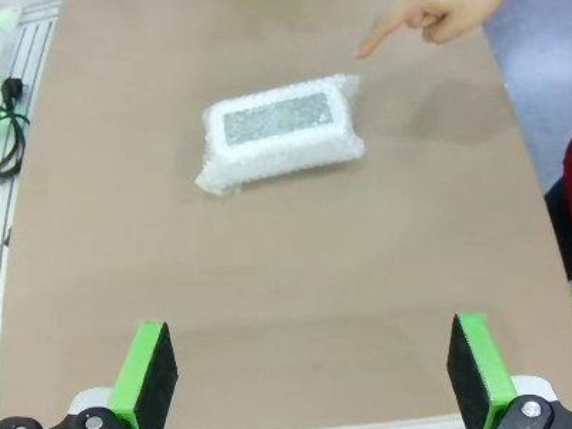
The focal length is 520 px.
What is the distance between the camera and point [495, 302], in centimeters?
47.1 centimeters.
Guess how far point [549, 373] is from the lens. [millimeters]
434 millimeters.
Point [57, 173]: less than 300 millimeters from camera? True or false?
False.
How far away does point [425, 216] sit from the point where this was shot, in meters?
0.516 meters.
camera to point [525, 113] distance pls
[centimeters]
161.0 centimeters.
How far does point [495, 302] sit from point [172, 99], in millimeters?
430 millimeters.
